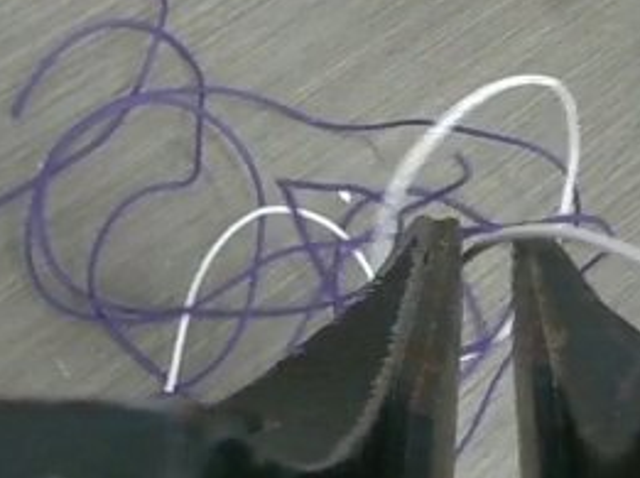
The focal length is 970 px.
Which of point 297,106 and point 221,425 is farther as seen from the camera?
point 297,106

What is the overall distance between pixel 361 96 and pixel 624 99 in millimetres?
104

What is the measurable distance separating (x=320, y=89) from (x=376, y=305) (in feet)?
0.777

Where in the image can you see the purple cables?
(133,199)

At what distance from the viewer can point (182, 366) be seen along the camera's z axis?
321 millimetres

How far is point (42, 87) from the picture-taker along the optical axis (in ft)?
1.054

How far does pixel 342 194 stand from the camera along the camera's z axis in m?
0.335

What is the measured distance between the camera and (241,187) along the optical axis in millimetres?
329

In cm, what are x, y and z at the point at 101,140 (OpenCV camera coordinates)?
(-6.8, -3.2, 32.3)

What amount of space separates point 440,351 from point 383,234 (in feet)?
0.747

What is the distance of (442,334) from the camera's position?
0.111 meters

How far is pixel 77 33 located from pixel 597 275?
198 mm

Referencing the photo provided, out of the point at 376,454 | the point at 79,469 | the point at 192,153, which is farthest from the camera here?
the point at 192,153

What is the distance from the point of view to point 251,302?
0.327 metres

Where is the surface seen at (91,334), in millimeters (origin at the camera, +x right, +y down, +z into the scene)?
(-68, 28, 317)

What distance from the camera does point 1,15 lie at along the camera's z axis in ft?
1.052

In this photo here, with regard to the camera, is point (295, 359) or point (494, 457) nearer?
point (295, 359)

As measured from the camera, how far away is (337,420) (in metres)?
0.076
